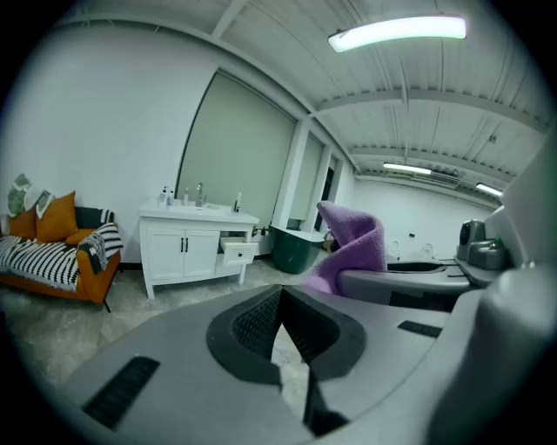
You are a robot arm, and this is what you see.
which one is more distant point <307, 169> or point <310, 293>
Point <307, 169>
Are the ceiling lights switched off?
No, they are on.
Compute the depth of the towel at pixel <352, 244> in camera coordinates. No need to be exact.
Approx. 0.1 meters
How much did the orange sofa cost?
I can't tell the sofa's price from the photo.
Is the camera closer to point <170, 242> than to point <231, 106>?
Yes
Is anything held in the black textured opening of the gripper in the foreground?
No, nothing appears to be held in the black opening in the foreground.
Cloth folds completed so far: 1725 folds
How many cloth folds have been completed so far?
1725 folds
